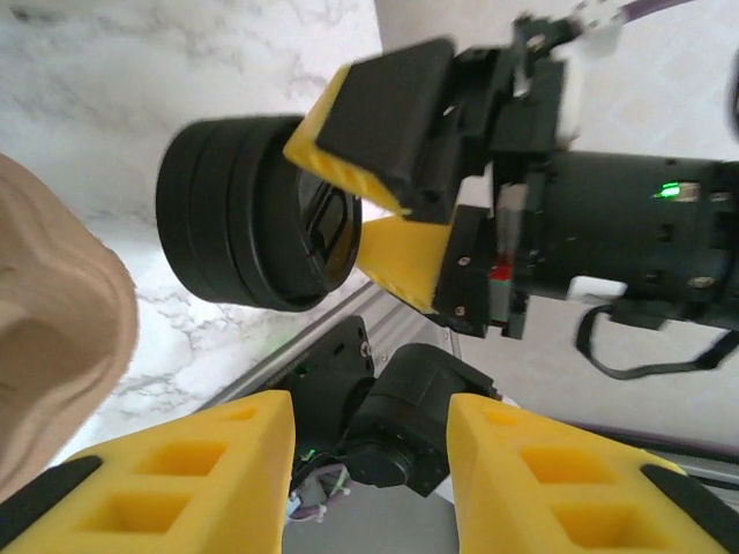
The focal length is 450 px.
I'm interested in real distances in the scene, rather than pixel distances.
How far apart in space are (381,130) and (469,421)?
9.4cm

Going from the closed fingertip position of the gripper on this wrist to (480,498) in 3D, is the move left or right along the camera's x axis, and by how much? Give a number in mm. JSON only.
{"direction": "right", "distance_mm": 17}

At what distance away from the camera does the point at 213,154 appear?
0.181 m

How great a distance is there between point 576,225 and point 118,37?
0.255 meters

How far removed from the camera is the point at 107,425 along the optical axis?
24.3 centimetres

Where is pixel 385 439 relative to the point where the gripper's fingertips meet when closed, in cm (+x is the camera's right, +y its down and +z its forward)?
(0.9, 6.8, 17.3)

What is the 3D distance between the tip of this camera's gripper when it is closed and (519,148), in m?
0.090

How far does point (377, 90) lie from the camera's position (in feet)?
0.484

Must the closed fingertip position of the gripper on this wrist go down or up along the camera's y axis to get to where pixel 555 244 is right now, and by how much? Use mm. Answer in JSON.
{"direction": "up", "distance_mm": 40}

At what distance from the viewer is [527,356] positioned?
590 millimetres

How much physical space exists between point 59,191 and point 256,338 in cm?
15.9

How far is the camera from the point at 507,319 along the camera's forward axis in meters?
0.186

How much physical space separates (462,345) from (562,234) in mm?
513

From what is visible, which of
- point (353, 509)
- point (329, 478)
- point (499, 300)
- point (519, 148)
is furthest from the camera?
point (353, 509)

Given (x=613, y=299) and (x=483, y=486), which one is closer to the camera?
(x=483, y=486)

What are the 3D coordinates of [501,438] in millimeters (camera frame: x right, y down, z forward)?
(21, 26, 71)

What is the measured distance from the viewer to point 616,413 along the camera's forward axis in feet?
1.816

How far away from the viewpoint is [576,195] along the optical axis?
14.8 cm

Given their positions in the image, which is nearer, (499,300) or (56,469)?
(56,469)

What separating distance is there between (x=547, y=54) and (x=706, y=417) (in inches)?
19.55

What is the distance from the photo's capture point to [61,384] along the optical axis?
0.156m

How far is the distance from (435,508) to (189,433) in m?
0.515

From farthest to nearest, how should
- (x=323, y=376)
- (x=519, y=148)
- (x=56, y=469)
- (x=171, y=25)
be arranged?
(x=323, y=376) → (x=171, y=25) → (x=519, y=148) → (x=56, y=469)

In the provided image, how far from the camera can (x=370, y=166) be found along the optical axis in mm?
135

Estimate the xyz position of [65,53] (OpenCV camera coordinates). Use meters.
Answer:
(-0.151, -0.111, 0.223)

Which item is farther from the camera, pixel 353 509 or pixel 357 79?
pixel 353 509

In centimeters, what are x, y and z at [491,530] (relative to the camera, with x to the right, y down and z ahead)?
(1.8, 3.7, 6.5)
